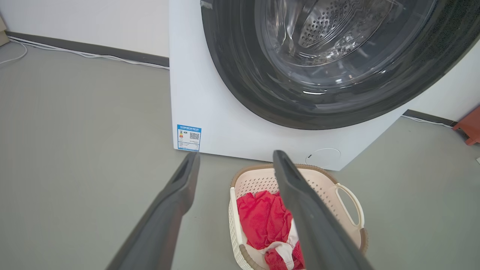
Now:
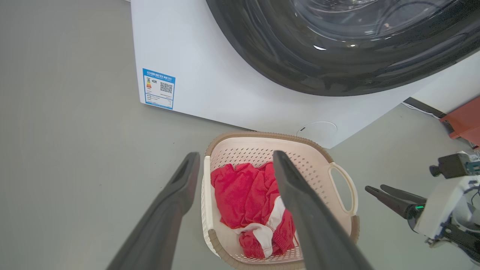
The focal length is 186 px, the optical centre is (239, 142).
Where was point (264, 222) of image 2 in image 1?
[285, 241]
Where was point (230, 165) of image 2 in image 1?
[250, 193]
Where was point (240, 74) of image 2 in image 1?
[250, 120]
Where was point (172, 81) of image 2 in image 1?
[199, 131]
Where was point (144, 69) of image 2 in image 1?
[178, 125]
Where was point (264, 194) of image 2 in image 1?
[282, 217]
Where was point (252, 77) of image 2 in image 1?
[260, 121]
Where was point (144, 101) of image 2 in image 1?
[176, 147]
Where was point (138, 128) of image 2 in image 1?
[174, 170]
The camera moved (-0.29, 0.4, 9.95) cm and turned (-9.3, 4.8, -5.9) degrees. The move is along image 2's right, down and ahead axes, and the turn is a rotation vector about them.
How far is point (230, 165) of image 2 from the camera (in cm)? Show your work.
In image 1: (250, 193)
Lens distortion: small
With the camera's turn undone = (250, 193) rotated by (9.3, -4.8, 5.9) degrees = (231, 162)
Shift in y = 162 - 165 = -3 px, too small to triangulate
Depth by eye ≈ 46.1 cm
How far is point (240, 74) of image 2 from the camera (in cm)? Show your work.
In image 1: (250, 120)
Lens distortion: small
With the camera's turn undone = (250, 120) rotated by (9.3, -4.8, 5.9) degrees = (238, 89)
Shift in y = 89 - 74 = 15 px
Pixels from centre = 89 - 142 = -53 px
Depth = (focal length · move down - pixels from centre · move ahead) / shift = (186 · 0.4 - (-53) · 9.95) / 15 = (74.4 - (-527.35)) / 15 = 601.75 / 15 = 40.1 cm
